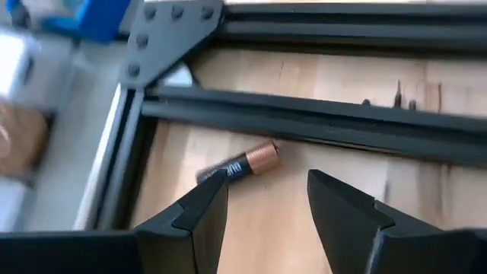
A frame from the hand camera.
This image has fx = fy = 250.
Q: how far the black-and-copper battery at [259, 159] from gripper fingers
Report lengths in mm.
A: 26 mm
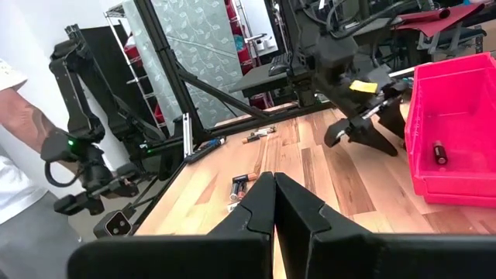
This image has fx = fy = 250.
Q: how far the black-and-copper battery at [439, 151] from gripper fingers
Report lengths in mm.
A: 369 mm
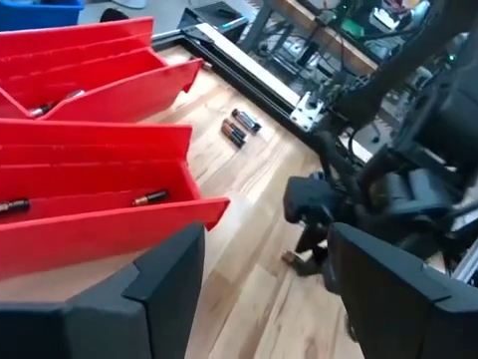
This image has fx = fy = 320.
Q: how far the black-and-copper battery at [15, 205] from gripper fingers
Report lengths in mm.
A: 291 mm
